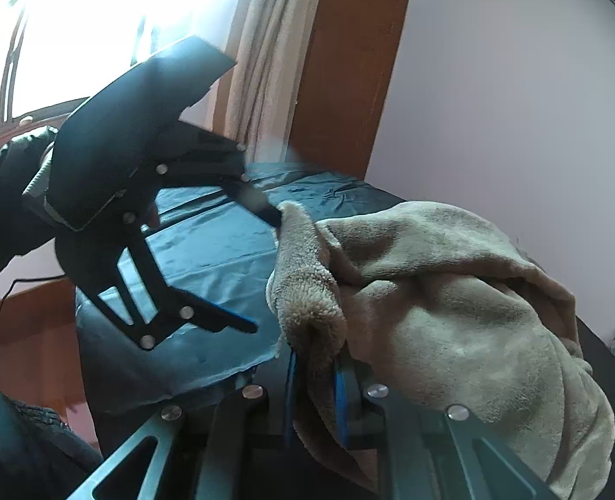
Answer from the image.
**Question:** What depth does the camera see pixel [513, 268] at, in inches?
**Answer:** 6.4 inches from the camera.

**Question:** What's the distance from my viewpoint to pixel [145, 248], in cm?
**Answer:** Estimated at 11.2 centimeters.

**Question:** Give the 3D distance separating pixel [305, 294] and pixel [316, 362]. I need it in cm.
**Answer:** It's about 2.6 centimeters.

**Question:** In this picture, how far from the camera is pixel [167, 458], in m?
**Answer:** Maybe 0.045 meters.

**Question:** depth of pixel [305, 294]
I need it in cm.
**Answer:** 9.9 centimeters, roughly.

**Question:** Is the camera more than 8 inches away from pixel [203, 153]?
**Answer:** No

